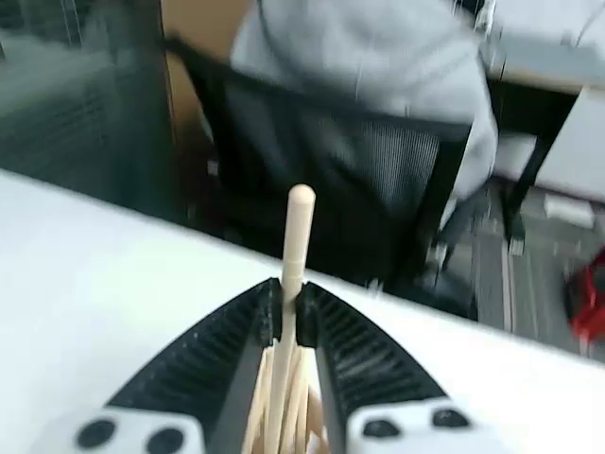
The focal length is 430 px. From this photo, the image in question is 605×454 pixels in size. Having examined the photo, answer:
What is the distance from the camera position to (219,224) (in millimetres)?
917

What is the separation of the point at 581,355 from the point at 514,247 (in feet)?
1.625

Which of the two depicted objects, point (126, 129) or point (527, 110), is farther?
point (527, 110)

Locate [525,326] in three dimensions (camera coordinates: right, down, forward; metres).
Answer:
(0.715, 0.333, 1.433)

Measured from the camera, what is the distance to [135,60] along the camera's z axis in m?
1.034

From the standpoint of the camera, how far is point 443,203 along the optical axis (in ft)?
2.106

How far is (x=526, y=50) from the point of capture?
1431 millimetres

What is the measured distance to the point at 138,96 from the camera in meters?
1.079

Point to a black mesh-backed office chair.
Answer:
(378,174)

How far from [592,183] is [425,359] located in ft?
6.188

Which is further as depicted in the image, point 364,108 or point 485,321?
point 485,321

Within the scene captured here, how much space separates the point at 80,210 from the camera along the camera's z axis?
1.843ft

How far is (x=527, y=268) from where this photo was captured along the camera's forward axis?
1.655m

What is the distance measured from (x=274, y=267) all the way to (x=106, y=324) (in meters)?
0.189

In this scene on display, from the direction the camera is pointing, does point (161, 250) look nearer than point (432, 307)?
Yes

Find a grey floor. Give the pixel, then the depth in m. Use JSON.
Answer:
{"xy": [492, 274], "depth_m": 1.606}

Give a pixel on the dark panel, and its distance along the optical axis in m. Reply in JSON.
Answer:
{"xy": [77, 85], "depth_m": 0.918}

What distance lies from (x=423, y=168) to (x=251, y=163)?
1.003ft

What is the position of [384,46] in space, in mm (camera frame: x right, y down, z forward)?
(102, -253, 601)

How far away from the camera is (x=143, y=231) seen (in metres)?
0.542

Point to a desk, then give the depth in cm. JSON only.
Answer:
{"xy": [558, 77], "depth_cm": 126.1}
